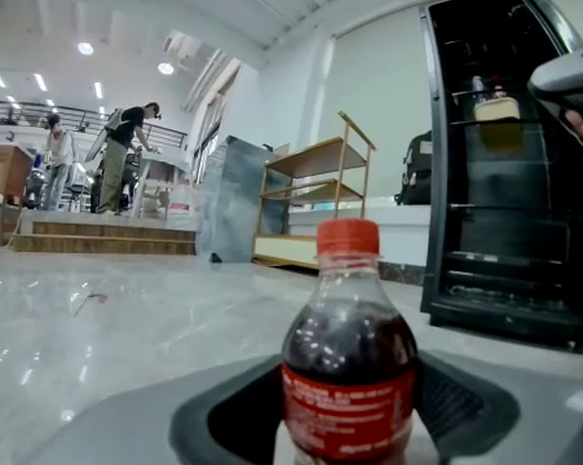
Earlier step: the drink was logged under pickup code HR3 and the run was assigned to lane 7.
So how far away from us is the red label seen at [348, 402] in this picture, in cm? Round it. about 5 cm
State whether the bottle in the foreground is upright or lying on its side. Upright
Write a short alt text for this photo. A red-capped bottle of dark drink sits close to the camera in a bright room with a wooden shelf cart, a black cabinet and people in the background.
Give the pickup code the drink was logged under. The drink was logged under pickup code HR3.
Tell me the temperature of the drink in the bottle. Can't tell from the photo
